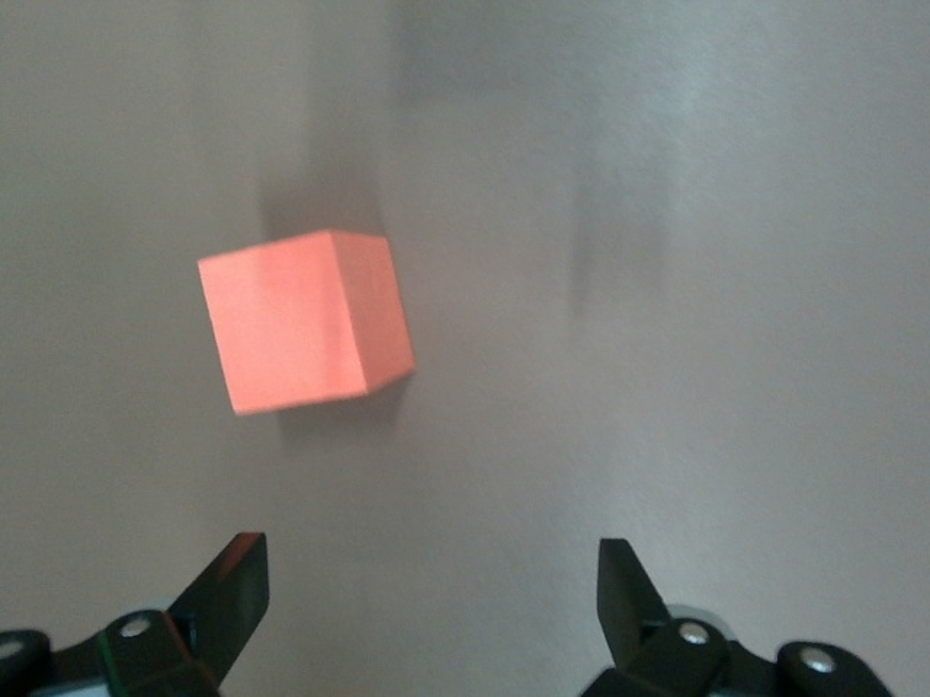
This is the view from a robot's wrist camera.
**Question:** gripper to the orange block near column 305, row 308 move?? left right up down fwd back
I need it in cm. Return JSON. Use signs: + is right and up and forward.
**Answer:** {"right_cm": -5.2, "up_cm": 7.5, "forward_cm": 5.6}

